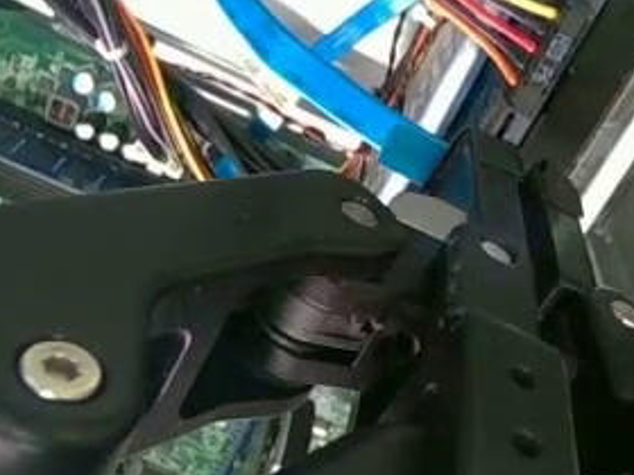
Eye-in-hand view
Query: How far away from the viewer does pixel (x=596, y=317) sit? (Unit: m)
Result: Close to 0.122 metres.
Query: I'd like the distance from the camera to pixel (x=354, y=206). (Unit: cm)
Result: 11.7 centimetres, roughly.
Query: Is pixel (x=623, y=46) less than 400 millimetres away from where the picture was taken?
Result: Yes.
